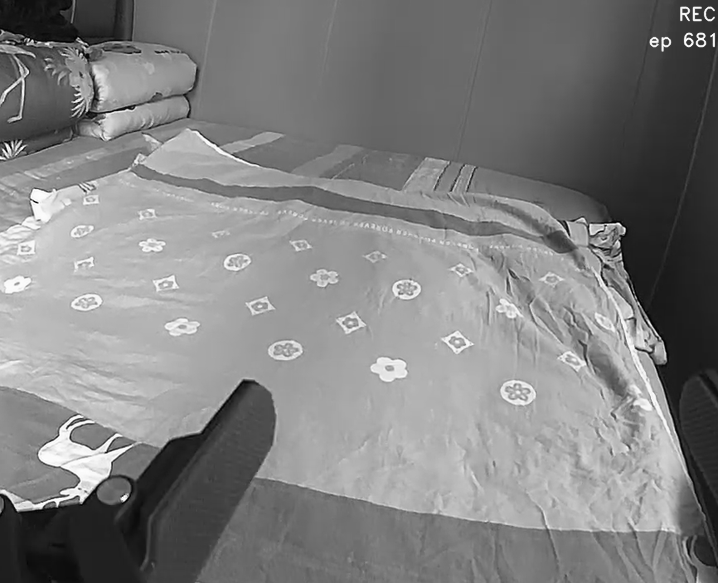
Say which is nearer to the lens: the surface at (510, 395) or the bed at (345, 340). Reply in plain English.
From the camera's viewpoint, the closer of the surface at (510, 395) and the bed at (345, 340) is the surface at (510, 395).

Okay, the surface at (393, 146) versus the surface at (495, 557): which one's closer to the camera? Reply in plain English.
Out of the surface at (393, 146) and the surface at (495, 557), closest to the camera is the surface at (495, 557).

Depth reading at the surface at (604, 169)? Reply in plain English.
The camera is separated from the surface at (604, 169) by 1678 mm.

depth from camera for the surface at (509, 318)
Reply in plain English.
In this image, the depth of the surface at (509, 318) is roughly 741 mm.

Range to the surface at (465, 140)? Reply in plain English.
The surface at (465, 140) has a depth from the camera of 1826 mm.

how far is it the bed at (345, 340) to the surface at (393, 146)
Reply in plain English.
From the bed at (345, 340) to the surface at (393, 146) it is 1409 mm.

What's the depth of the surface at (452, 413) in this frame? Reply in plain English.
Measured from the camera, the surface at (452, 413) is 563 mm away.

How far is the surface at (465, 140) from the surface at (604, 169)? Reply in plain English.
The surface at (604, 169) lies at a distance from the surface at (465, 140) of about 541 mm.

